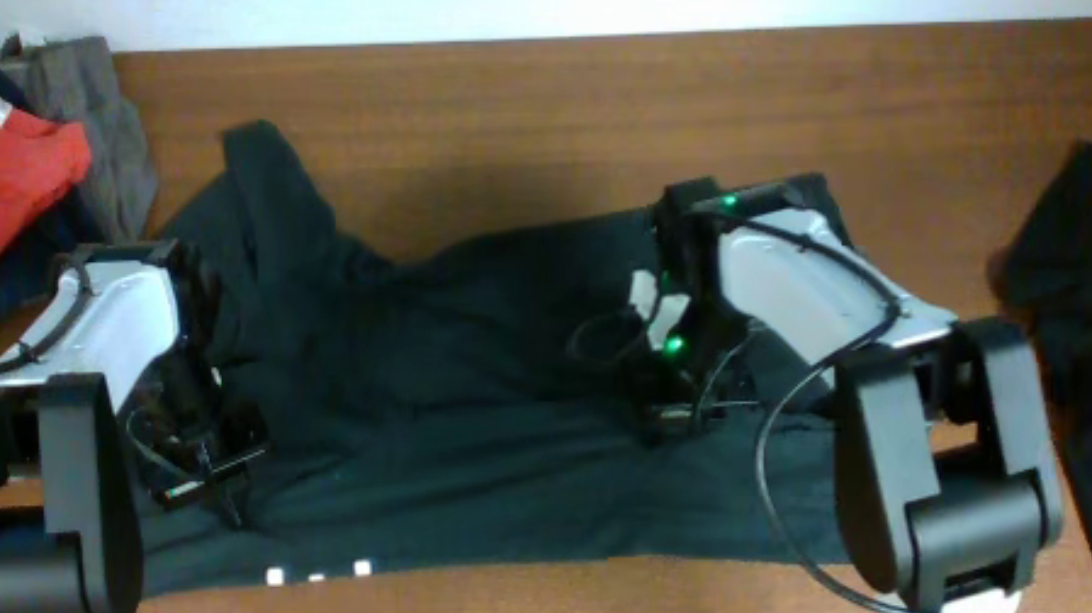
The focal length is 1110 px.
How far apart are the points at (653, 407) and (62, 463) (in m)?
0.455
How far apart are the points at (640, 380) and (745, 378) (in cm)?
9.2
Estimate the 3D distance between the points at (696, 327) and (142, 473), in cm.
42.9
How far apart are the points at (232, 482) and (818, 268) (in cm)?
46.2
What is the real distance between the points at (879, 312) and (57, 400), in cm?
41.5
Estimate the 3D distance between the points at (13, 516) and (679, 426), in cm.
50.1
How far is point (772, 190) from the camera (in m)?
0.736
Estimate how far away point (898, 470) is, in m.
0.534
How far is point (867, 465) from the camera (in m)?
0.545
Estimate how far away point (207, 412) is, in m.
0.808
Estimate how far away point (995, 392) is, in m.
0.538
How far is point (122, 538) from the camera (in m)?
0.549
